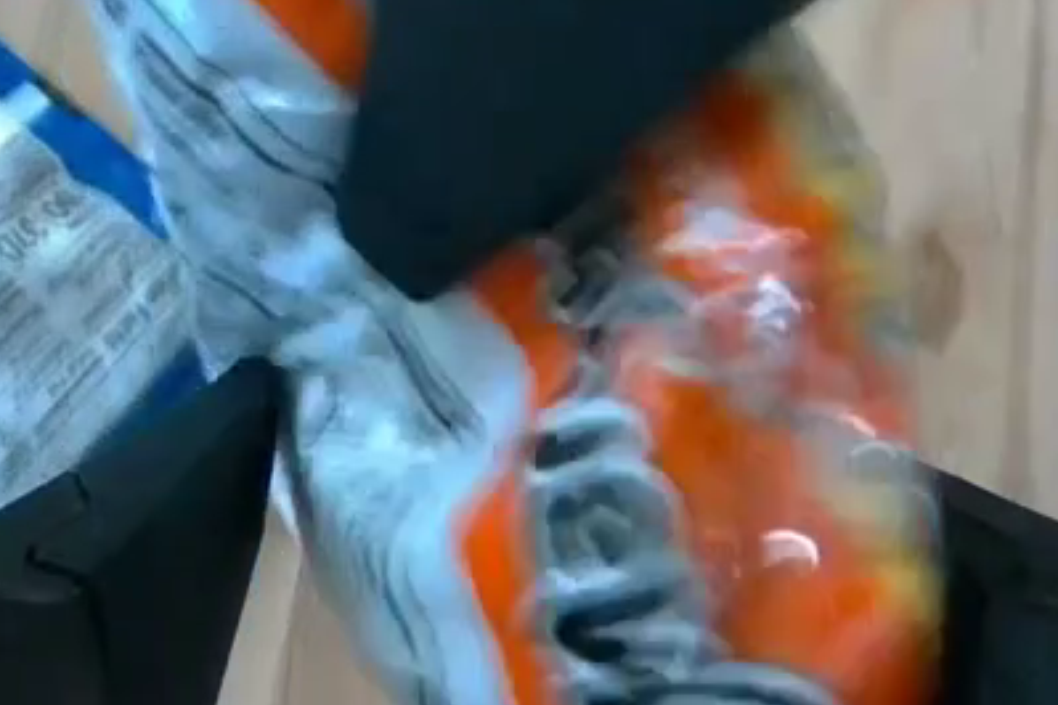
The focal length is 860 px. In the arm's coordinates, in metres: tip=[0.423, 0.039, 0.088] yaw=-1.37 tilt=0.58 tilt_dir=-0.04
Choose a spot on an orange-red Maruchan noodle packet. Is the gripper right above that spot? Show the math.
Orange-red Maruchan noodle packet: at (701, 382)
Spot straight below the gripper: (493, 406)
Offset right in the image ≈ 0.006 m
Offset up in the image ≈ 0.000 m
Image right, in the arm's axes = (cos(yaw), sin(yaw)) = (cos(-1.37), sin(-1.37)) = (0.199, -0.980)
Image up, in the arm's axes = (-sin(yaw), cos(yaw)) = (0.980, 0.199)
Move = offset right · image right + offset up · image up = 0.006 · (0.199, -0.980) + 0.000 · (0.980, 0.199) = (0.001, -0.006) m
New position = tip + move = (0.423, 0.039) + (0.001, -0.006) = (0.424, 0.033) m
Distance to move = √(0.001² + (-0.006)²) = 0.006 m
Lined up (within 0.02 m)? 0.006 < 0.02, so yes
